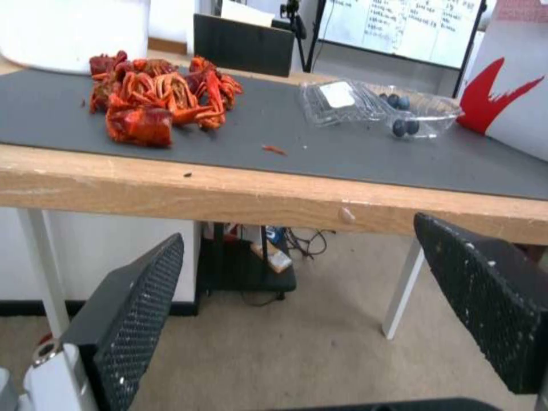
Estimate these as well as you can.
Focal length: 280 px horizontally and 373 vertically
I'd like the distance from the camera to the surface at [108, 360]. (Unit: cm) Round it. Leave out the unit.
7
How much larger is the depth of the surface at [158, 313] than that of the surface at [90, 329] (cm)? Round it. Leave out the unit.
3
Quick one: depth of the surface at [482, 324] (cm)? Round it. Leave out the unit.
8
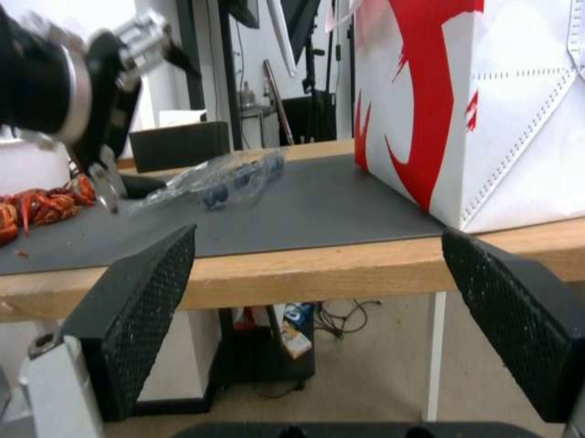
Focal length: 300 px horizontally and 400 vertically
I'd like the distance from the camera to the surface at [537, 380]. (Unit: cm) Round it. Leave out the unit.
7
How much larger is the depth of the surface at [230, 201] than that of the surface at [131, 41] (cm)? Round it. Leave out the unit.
16
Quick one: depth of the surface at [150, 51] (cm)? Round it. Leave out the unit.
25
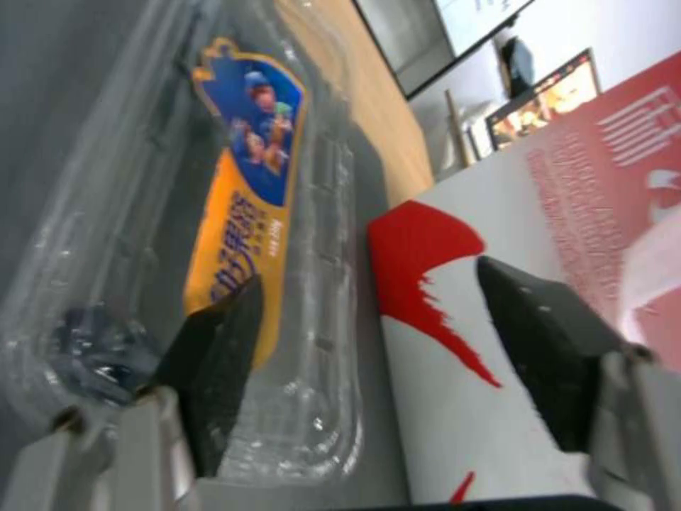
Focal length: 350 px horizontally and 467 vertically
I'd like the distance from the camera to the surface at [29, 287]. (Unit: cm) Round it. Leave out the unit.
11
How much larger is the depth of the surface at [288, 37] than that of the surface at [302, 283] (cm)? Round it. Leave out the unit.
8
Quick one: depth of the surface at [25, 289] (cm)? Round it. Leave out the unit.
10
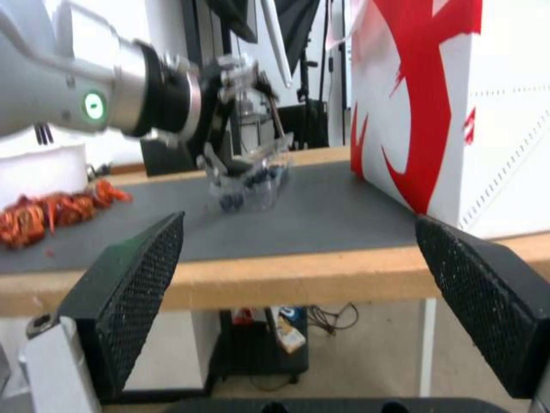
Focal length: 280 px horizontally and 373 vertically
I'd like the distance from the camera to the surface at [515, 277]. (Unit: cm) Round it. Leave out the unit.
8
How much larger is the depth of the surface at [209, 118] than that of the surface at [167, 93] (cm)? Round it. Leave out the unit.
5
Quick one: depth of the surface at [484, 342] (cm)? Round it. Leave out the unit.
8
